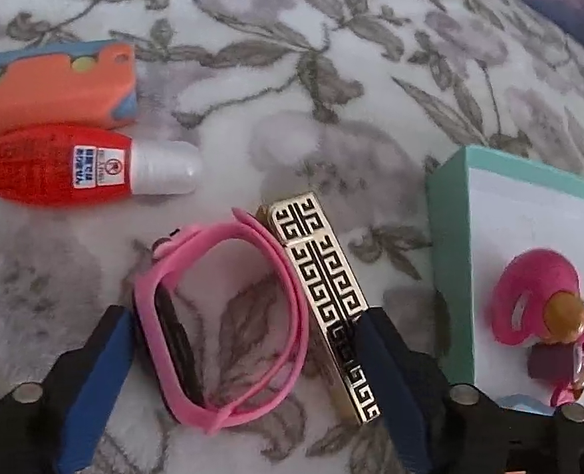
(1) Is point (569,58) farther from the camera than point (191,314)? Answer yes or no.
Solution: Yes
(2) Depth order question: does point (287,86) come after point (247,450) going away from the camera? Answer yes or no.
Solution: Yes
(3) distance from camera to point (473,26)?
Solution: 9.6 inches
